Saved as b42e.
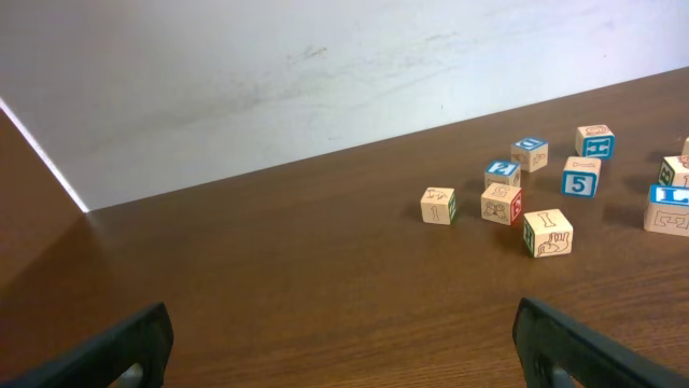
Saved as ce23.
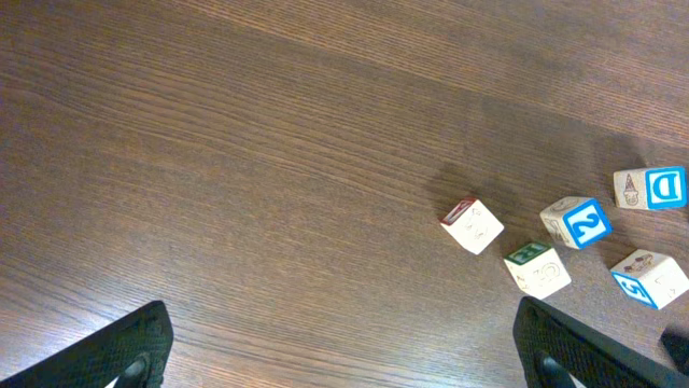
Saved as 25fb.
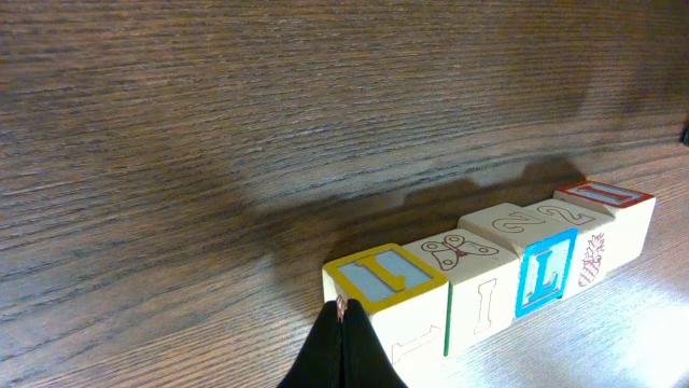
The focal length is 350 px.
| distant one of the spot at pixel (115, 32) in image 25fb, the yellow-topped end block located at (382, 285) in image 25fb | The yellow-topped end block located at (382, 285) in image 25fb. |
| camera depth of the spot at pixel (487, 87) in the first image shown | 583 mm. |
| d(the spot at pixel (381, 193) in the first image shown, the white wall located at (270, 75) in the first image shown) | 269 mm. |
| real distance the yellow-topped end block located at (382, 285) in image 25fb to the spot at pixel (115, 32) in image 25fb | 91 mm. |
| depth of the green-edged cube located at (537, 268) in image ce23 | 264 mm. |
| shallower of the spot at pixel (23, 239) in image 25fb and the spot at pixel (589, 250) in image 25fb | The spot at pixel (23, 239) in image 25fb. |
